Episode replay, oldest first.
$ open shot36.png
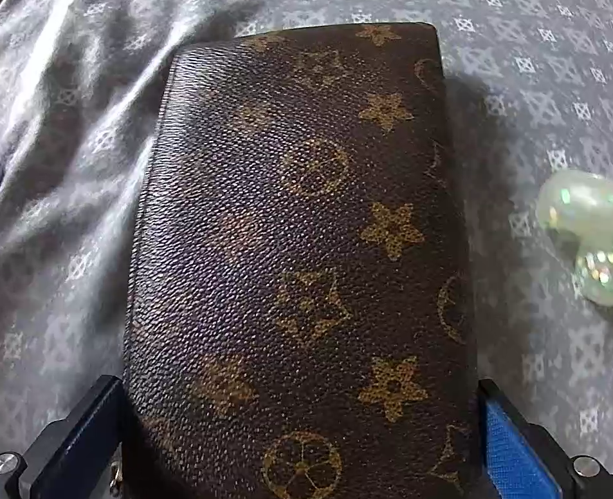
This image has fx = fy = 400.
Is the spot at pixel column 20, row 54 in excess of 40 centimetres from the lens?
no
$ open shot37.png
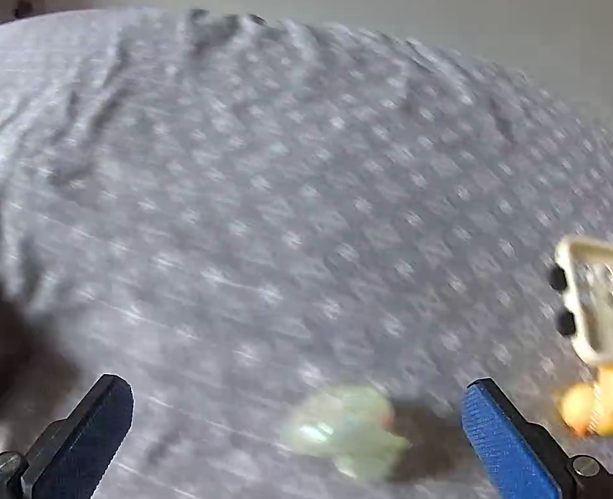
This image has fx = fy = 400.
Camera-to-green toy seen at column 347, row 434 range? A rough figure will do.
17 centimetres
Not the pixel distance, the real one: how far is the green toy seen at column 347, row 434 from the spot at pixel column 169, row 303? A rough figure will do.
12 centimetres
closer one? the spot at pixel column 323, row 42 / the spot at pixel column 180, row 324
the spot at pixel column 180, row 324
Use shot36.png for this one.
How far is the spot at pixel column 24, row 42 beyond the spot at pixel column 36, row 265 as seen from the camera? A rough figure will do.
4 centimetres
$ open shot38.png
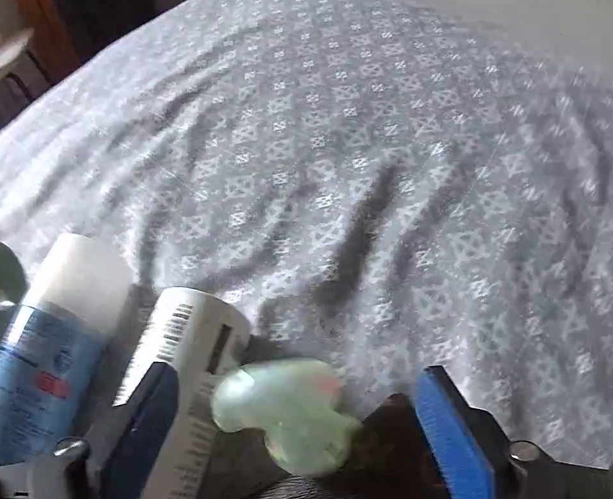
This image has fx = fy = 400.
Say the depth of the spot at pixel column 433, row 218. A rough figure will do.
23 centimetres
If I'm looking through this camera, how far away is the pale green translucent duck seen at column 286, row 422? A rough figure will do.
14 centimetres
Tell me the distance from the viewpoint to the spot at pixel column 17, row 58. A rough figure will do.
78 centimetres
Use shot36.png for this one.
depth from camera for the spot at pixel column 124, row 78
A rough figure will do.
15 centimetres
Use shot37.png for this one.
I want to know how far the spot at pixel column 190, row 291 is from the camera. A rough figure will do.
21 centimetres
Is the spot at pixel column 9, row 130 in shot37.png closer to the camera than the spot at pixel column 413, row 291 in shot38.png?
no
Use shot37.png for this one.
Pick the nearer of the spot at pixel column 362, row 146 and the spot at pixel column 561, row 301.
the spot at pixel column 561, row 301
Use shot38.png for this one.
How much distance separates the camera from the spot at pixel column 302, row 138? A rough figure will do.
28 centimetres
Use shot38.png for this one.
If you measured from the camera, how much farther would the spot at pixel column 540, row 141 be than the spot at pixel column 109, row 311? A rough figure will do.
5 centimetres
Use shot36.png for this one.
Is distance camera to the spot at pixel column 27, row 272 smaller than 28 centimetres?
yes
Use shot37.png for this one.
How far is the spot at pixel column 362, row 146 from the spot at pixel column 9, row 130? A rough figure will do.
34 centimetres
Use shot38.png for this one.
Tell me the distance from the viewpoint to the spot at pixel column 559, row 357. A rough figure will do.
18 centimetres
